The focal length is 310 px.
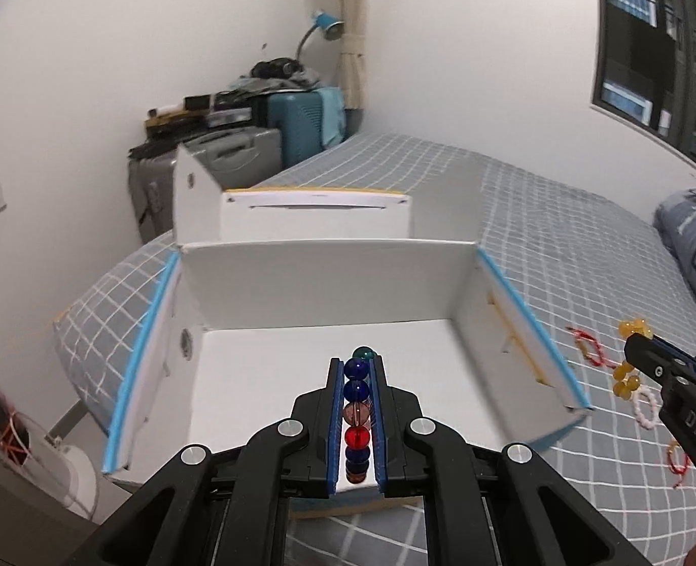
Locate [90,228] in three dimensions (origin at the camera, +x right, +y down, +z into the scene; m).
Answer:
(-0.737, -0.165, 0.656)

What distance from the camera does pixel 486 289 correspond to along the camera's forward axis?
32.5 centimetres

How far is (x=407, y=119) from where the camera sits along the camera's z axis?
120.6cm

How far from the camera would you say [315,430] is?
0.08 metres

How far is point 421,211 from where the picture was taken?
0.52 metres

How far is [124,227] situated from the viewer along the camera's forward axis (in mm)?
765

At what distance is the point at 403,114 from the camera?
120.5cm

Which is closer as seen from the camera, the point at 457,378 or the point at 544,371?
the point at 544,371

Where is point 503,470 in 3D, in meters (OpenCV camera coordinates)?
(0.037, 0.045, 0.058)

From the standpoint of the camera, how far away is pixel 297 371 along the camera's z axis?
32.6cm

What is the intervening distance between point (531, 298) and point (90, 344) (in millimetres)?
706

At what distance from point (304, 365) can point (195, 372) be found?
124mm

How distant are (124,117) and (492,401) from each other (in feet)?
3.47

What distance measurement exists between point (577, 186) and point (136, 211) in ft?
5.30

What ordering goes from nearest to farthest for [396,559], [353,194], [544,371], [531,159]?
[396,559], [544,371], [353,194], [531,159]

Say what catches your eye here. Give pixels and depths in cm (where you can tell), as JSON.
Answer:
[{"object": "multicoloured bead bracelet", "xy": [357, 408]}, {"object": "yellow bracelet", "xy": [628, 373]}, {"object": "open white box", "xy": [306, 287], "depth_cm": 34.1}]

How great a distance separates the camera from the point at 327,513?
0.659 feet

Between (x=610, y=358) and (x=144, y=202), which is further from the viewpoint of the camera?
(x=144, y=202)
